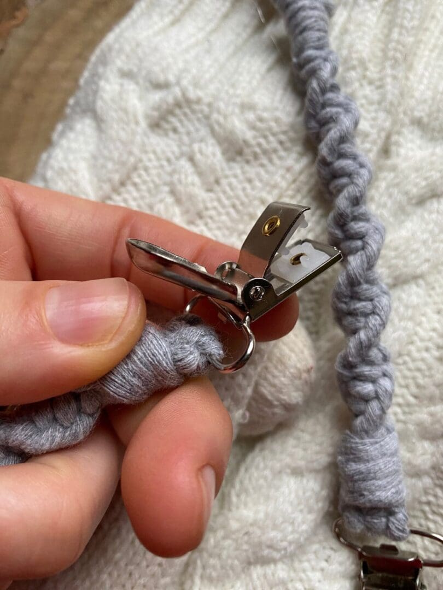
Please compute the straight-line distance between the spot at (355,60) and the second metal clip near (249,272). I need it in millimeters. Leave out the unit.

63

distance from the spot at (86,232) to the spot at (394,336)? I need it in millimeters. Leave out the unit.

66

Which object lies further away from the lens, the spot at (355,60) or the second metal clip near (249,272)?

spot at (355,60)

How far off is the spot at (86,232) from whoever took this picture? I need it in millimeters. Leave out the unit.

158

Which one is farther, camera-wise: the spot at (394,336) or the spot at (295,277)?

spot at (394,336)

